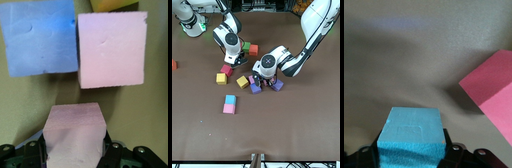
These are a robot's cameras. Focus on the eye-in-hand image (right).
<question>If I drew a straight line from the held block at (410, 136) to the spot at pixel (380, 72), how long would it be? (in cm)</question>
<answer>8.0 centimeters.</answer>
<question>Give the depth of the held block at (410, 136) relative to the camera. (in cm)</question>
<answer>12.1 centimeters.</answer>
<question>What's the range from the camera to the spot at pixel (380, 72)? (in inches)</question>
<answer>6.1 inches.</answer>
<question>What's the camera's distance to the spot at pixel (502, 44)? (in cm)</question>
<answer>15.2 centimeters.</answer>
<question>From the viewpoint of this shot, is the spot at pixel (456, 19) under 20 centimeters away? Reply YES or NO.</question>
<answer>YES.</answer>
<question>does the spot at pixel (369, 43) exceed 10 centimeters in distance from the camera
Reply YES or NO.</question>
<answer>YES.</answer>
